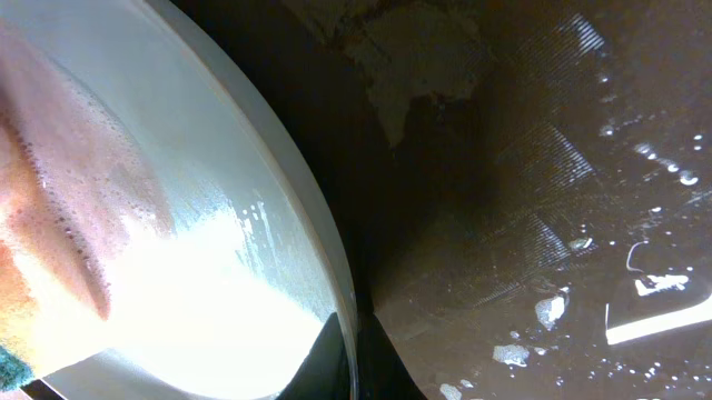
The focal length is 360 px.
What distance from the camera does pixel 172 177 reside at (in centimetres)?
10.3

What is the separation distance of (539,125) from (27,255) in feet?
0.617

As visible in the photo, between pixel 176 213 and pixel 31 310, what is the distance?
0.104 m

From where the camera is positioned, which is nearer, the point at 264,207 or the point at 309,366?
the point at 309,366

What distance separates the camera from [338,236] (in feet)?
0.299

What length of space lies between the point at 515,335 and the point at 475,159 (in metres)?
0.044

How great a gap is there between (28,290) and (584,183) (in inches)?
8.00

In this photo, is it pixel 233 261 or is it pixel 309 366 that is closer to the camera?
pixel 309 366

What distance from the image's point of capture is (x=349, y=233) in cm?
9.0

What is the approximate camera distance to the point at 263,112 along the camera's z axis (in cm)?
8.3

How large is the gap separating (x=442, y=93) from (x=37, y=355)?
19.7 cm

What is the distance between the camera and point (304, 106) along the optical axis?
0.079 metres

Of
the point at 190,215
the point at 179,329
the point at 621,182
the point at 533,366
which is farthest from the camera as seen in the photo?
the point at 179,329

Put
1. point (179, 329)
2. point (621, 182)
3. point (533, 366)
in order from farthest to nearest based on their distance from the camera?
1. point (179, 329)
2. point (533, 366)
3. point (621, 182)

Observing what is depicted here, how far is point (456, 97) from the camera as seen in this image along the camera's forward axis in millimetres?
66

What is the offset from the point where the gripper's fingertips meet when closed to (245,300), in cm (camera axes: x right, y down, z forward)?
(-3.4, -0.3, 1.9)

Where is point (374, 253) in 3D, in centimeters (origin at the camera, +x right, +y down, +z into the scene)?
(0.5, 1.4, 8.9)

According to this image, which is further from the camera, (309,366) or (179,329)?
(179,329)

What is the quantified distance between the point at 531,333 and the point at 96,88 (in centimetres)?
13.0

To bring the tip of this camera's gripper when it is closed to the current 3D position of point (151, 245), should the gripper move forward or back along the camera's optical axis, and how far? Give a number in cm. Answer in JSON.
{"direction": "forward", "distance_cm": 2.5}

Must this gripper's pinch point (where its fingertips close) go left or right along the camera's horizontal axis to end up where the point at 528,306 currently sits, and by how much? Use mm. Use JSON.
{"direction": "right", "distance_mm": 39}

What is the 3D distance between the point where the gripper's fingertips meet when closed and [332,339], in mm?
20

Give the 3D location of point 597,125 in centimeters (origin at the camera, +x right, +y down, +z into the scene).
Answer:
(4.1, -1.2, 5.9)

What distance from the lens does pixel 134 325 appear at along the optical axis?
0.474 feet

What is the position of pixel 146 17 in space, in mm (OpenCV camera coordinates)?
(-47, -42, 82)

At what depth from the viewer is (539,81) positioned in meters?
0.060

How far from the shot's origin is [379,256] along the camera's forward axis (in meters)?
0.088
